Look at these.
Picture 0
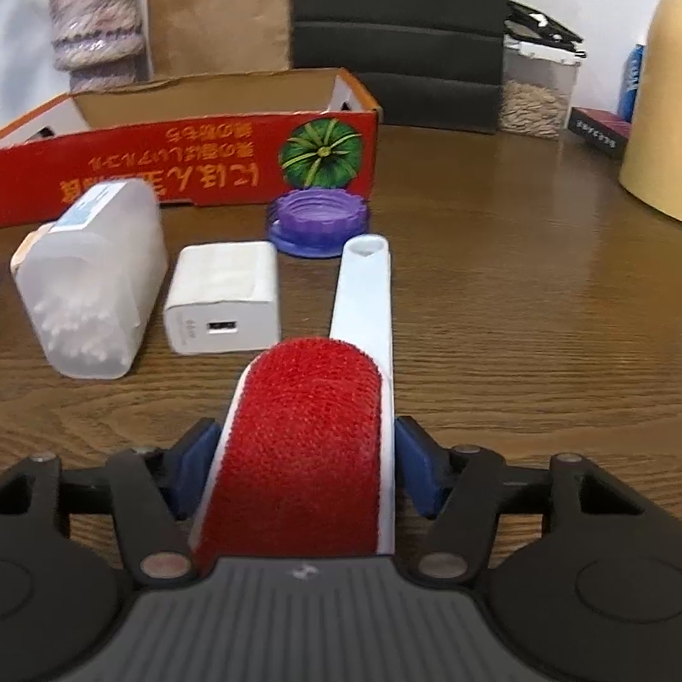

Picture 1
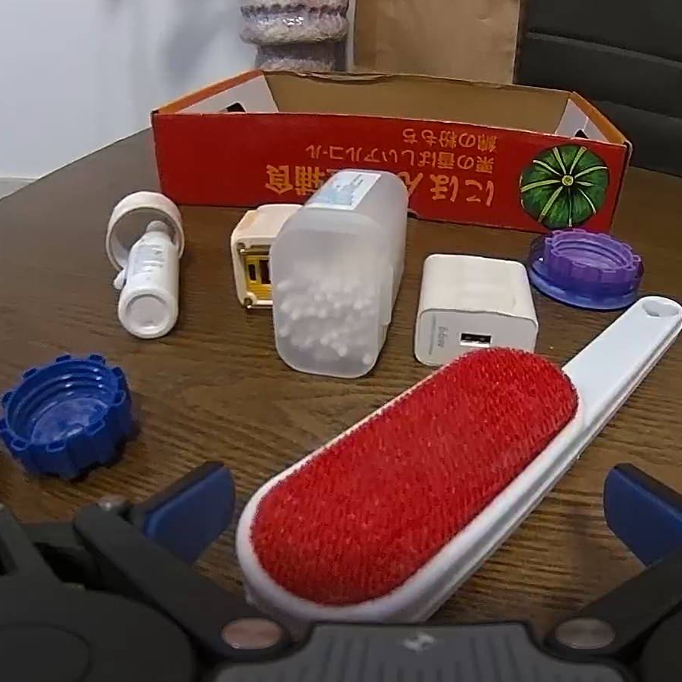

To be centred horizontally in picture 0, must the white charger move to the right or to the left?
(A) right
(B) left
A

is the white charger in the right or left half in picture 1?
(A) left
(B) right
B

